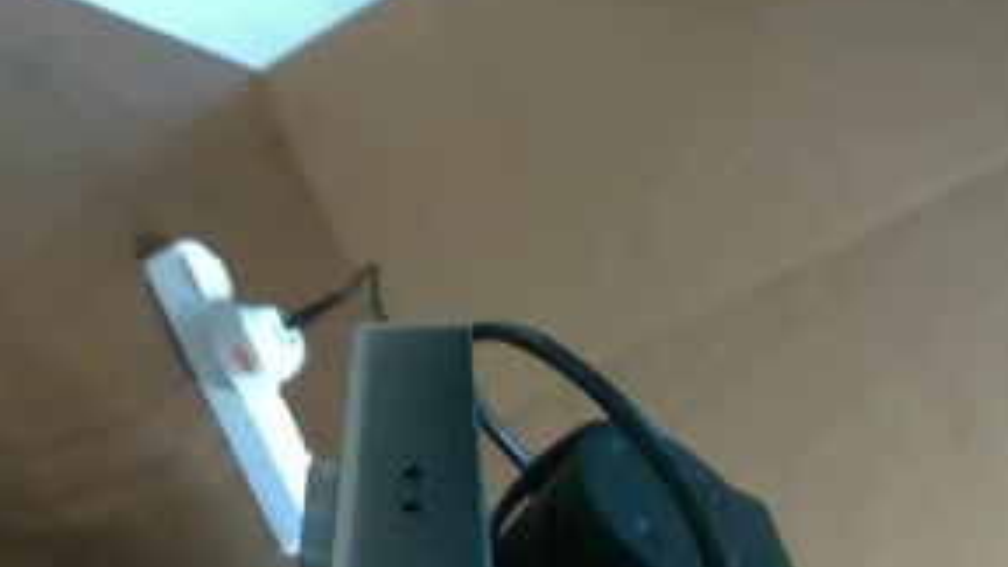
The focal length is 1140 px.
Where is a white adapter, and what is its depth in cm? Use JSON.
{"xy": [243, 344], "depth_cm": 70.7}
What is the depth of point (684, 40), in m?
1.036
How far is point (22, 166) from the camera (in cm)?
64.8
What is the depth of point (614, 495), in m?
0.274
